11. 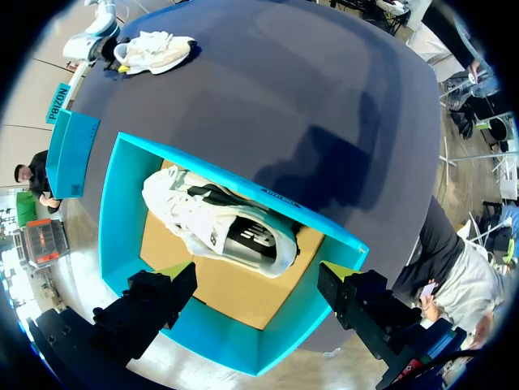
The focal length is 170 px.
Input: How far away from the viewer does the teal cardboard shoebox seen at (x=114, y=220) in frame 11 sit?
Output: 23.7 cm
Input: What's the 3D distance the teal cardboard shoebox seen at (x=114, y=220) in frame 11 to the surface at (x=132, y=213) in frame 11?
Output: 5.0 cm
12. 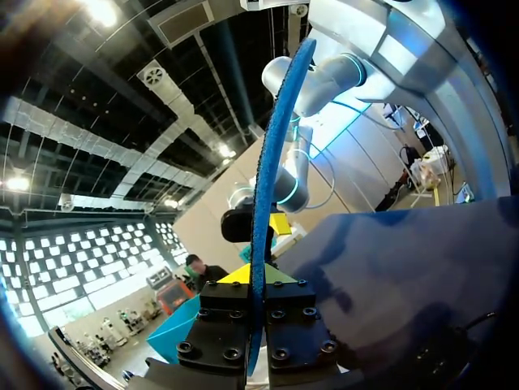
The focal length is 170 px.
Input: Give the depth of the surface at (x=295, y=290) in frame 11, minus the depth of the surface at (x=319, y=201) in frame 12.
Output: -182.6 cm
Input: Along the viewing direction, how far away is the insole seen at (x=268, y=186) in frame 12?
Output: 6.9 cm
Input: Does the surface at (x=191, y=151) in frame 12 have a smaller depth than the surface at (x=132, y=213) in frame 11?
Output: nope
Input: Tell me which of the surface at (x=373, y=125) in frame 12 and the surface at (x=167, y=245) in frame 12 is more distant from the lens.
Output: the surface at (x=167, y=245) in frame 12
